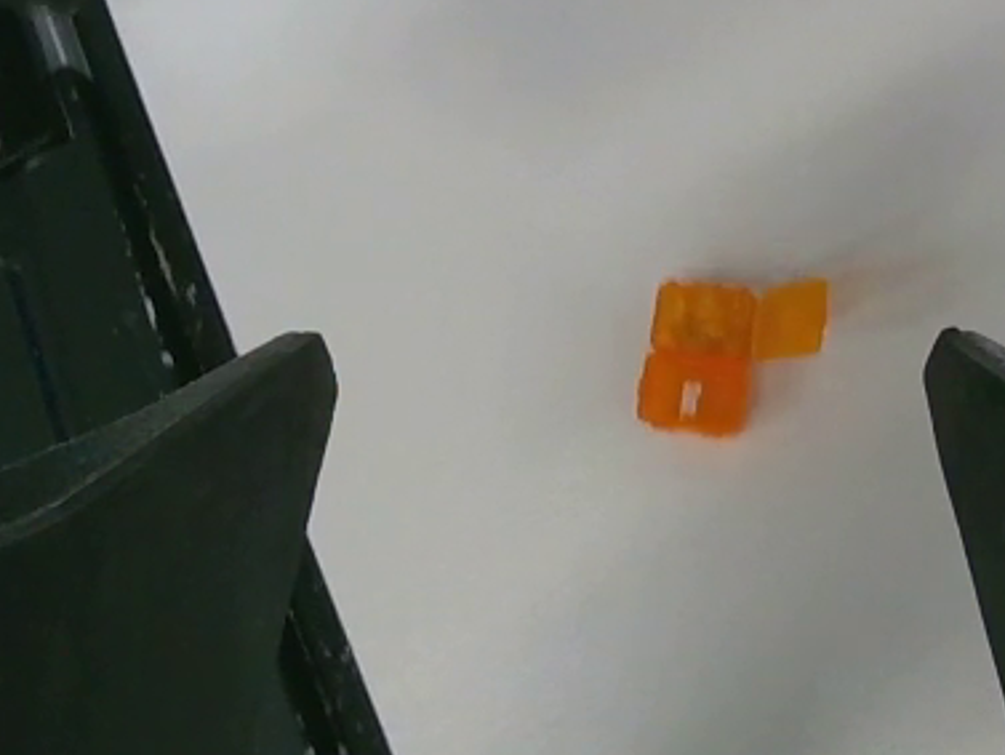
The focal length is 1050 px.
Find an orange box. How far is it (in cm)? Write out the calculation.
Location: (691, 390)
Edges: (638, 390), (750, 398)
Size in pixels = sqrt((750 - 638)**2 + (398 - 390)**2) = 112 px
True size ~ 4.2 cm
Distance = focal length * true size / size in pixels = 1050 * 4.2 / 112 = 39.4 cm
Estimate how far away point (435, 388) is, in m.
0.437
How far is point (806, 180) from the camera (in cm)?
43.2
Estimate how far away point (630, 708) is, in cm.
38.4
